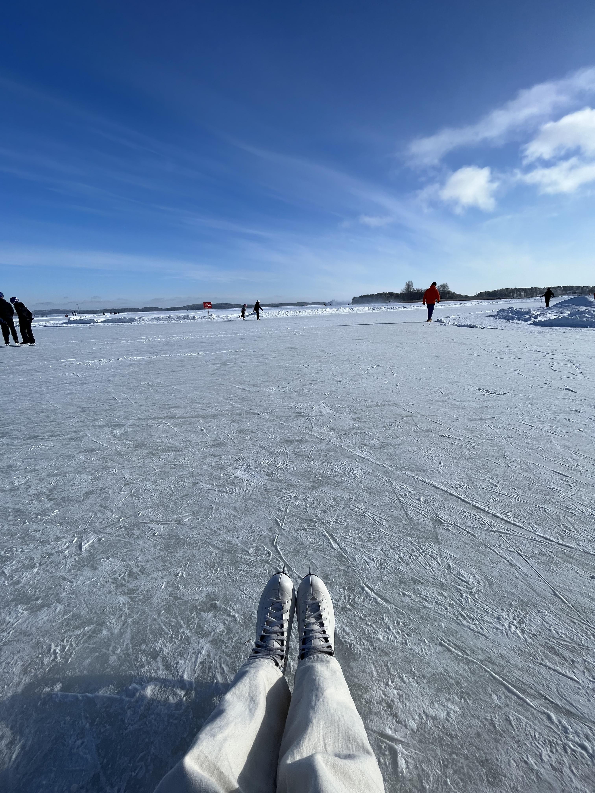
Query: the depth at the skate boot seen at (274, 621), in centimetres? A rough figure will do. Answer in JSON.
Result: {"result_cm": 103}
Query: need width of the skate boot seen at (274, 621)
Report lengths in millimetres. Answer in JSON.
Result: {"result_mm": 85}
